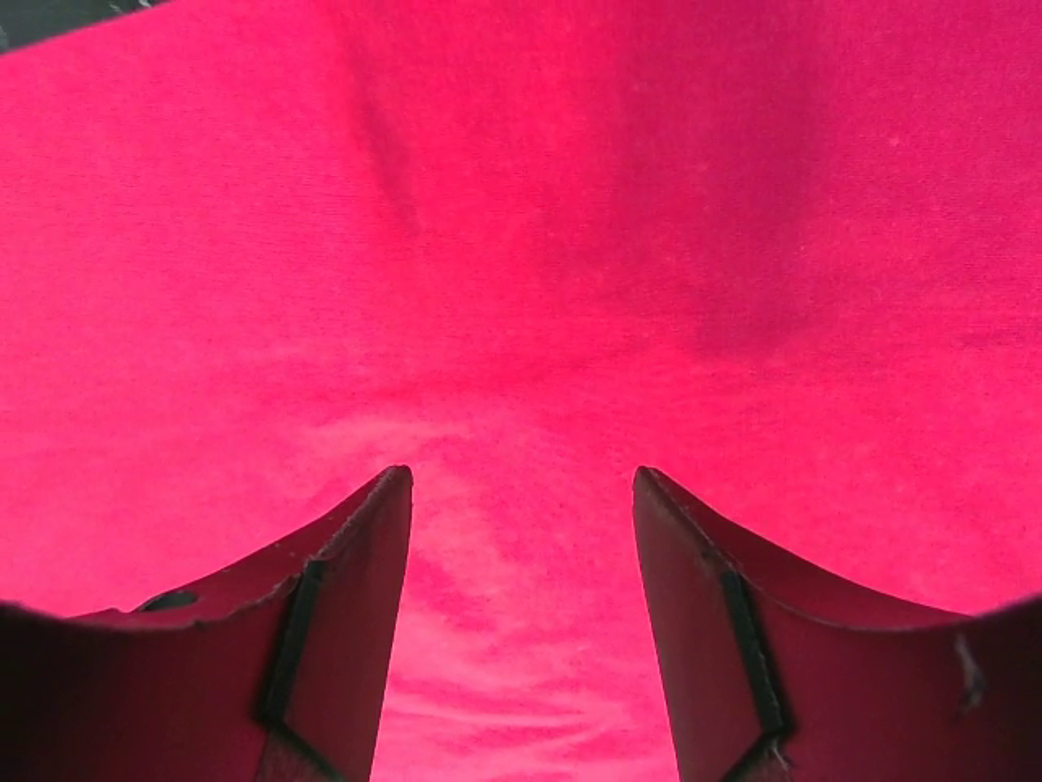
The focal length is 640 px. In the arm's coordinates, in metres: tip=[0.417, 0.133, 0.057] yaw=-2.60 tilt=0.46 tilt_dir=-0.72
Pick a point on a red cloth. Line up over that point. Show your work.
Red cloth: pixel (526, 251)
Going straight down, the gripper lands at: (544, 401)
Error right in the picture ≈ -0.004 m
Error up in the picture ≈ 0.044 m
Picture right, in the arm's axes = (cos(yaw), sin(yaw)) = (cos(-2.60), sin(-2.60)) = (-0.857, -0.516)
Picture up, in the arm's axes = (-sin(yaw), cos(yaw)) = (0.516, -0.857)
Move = error right × picture right + error up × picture up = -0.004 × (-0.857, -0.516) + 0.044 × (0.516, -0.857) = (0.026, -0.036) m
Target = tip + move = (0.417, 0.133) + (0.026, -0.036) = (0.443, 0.097) m
Length of the move = √(0.026² + (-0.036)²) = 0.044 m
Lined up to begin with (within 0.02 m)? 0.044 ≥ 0.02, so no
